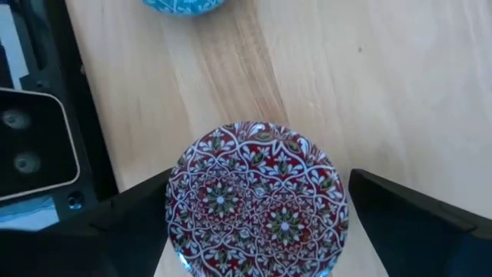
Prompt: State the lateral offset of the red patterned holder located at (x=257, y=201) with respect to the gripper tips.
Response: 0.6 centimeters to the left

